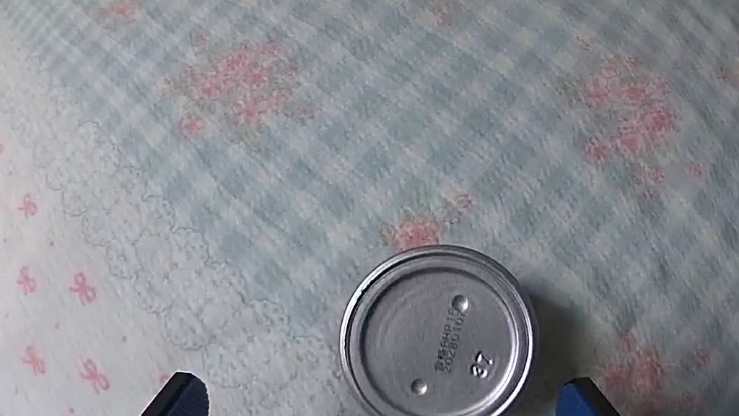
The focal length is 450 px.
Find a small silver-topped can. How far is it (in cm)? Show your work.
Location: (438, 334)
Edges: (351, 385), (526, 297)
Size in pixels = sqrt((526 - 351)^2 + (385 - 297)^2) = 196 px
Physical size ≈ 5.2 cm
Distance from the camera = focal length * physical size / size in pixels = 450 * 5.2 / 196 = 11.9 cm
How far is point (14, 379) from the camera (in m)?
0.154
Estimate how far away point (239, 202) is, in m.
0.159
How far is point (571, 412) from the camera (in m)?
0.105
